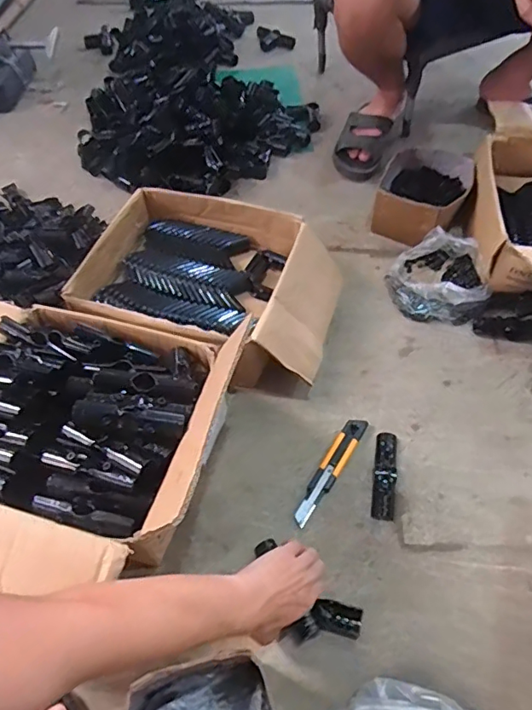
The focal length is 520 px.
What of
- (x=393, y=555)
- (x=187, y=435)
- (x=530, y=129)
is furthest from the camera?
(x=530, y=129)

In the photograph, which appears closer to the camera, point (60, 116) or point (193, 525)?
point (193, 525)

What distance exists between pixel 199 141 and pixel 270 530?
82.6 centimetres

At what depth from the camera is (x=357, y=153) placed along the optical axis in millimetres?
1186

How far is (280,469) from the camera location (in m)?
0.782

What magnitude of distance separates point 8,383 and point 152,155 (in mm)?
696

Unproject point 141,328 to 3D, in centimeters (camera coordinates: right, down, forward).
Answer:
(-18.6, -4.0, 77.7)

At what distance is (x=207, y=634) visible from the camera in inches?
18.79

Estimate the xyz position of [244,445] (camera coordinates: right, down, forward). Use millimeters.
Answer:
(-34, 141, 808)

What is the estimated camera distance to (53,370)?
68.8cm

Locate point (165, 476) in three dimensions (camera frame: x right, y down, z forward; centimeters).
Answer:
(-11.7, 14.2, 60.8)

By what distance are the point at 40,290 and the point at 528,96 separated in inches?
45.08

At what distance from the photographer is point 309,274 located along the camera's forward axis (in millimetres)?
852

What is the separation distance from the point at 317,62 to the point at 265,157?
0.454 m

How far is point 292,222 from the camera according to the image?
904mm

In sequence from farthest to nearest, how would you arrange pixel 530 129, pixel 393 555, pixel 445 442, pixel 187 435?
pixel 530 129 → pixel 445 442 → pixel 393 555 → pixel 187 435

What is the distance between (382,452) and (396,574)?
0.571 ft

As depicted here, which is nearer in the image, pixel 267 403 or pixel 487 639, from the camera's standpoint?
pixel 487 639

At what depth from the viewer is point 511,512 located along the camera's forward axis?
728 mm

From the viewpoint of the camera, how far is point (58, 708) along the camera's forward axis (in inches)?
23.11

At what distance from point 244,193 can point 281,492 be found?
0.668 m

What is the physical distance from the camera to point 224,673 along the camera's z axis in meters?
0.594

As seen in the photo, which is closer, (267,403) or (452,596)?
(452,596)
